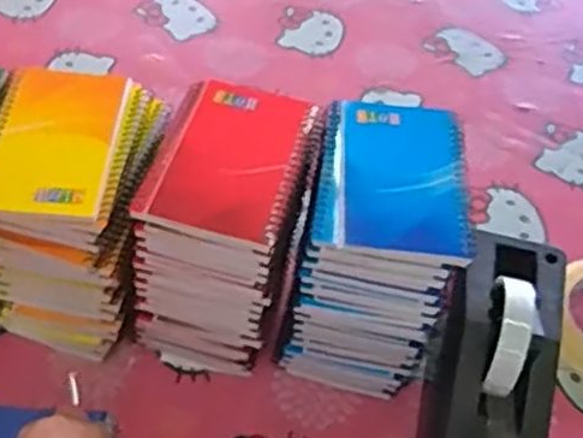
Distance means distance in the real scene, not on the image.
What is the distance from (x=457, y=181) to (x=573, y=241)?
246 millimetres

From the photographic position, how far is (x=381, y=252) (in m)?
0.501

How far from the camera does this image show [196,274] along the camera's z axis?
0.522 meters

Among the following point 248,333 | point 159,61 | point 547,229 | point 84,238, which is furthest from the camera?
point 159,61

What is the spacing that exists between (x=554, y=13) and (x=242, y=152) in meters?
0.586

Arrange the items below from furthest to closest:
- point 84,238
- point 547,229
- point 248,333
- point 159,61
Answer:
point 159,61 → point 547,229 → point 248,333 → point 84,238

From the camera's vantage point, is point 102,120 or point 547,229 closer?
point 102,120

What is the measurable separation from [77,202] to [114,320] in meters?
0.118

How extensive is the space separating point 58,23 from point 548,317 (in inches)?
22.92

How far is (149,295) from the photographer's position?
1.807 feet

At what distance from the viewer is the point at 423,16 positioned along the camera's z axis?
3.004 feet

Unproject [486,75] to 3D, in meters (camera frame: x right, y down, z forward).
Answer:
(0.207, -0.153, 0.853)

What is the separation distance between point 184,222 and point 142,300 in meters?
0.101

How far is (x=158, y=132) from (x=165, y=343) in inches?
6.24

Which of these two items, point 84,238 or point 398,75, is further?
point 398,75

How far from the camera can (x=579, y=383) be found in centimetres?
63.4

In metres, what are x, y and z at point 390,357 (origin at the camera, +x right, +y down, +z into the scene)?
(0.071, 0.100, 0.571)

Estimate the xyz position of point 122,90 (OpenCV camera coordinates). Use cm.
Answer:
(-12.1, -9.1, 56.0)

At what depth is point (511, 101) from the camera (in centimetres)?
83.2

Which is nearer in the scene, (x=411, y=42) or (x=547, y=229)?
(x=547, y=229)

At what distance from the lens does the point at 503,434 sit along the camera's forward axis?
50.4cm

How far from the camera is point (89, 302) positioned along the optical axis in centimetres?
55.7

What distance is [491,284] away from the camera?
56.2 cm
